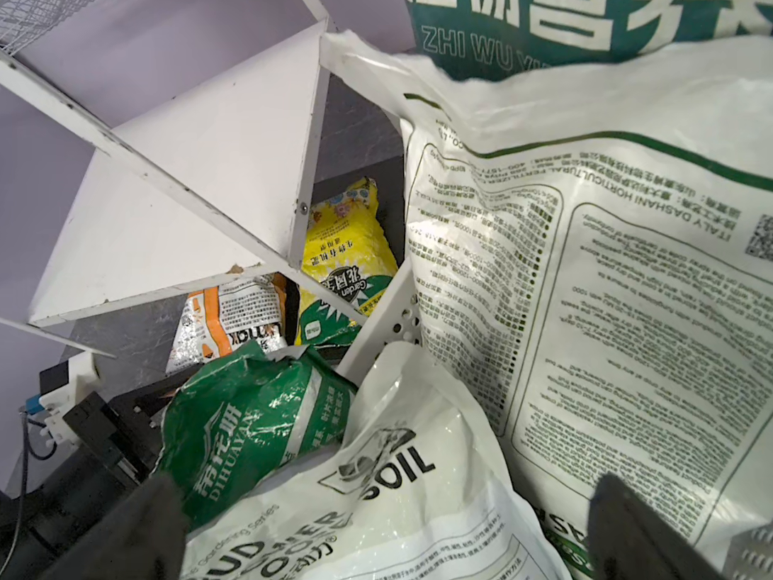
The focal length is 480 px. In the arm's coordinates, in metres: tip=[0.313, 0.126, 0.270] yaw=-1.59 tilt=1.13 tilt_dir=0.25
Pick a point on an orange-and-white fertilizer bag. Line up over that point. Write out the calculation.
Orange-and-white fertilizer bag: at (221, 322)
Spot straight below the gripper: (563, 549)
Gap right in the image ≈ -0.260 m
Gap up in the image ≈ 0.162 m
Image right, in the arm's axes = (cos(yaw), sin(yaw)) = (cos(-1.59), sin(-1.59)) = (-0.019, -1.000)
Image up, in the arm's axes = (-sin(yaw), cos(yaw)) = (1.000, -0.019)
Move = gap right * image right + gap up * image up = -0.260 * (-0.019, -1.000) + 0.162 * (1.000, -0.019) = (0.167, 0.257) m
New position = tip + move = (0.313, 0.126) + (0.167, 0.257) = (0.480, 0.383) m
Distance to move = sqrt(0.167^2 + 0.257^2) = 0.306 m
Lined up to begin with (within 0.02 m)? 0.306 >= 0.02, so no
